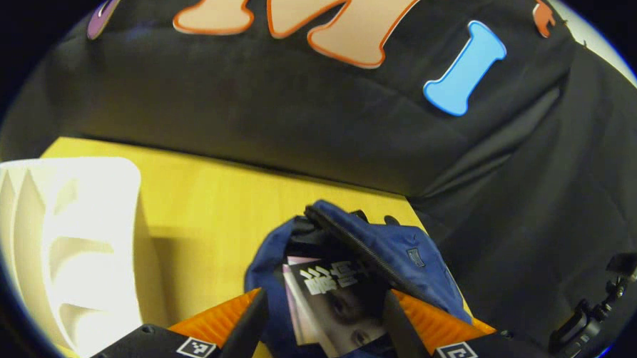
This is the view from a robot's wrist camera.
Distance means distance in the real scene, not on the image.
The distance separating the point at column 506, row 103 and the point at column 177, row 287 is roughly 87 cm.
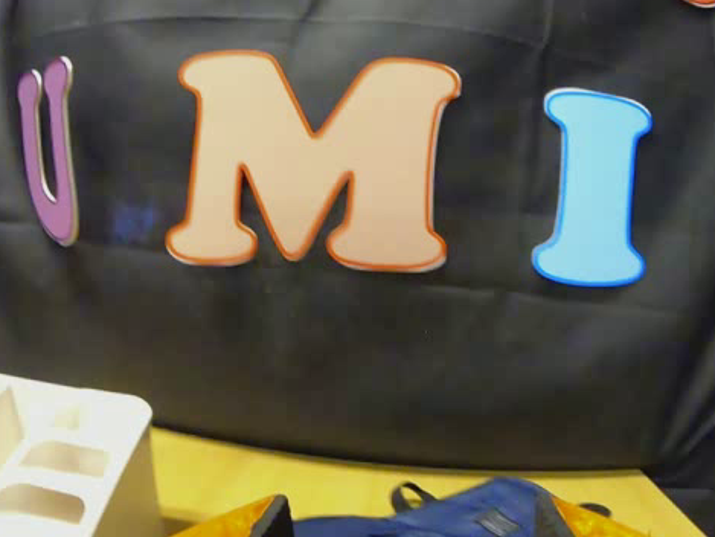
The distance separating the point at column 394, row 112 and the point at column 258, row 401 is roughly 49 cm.
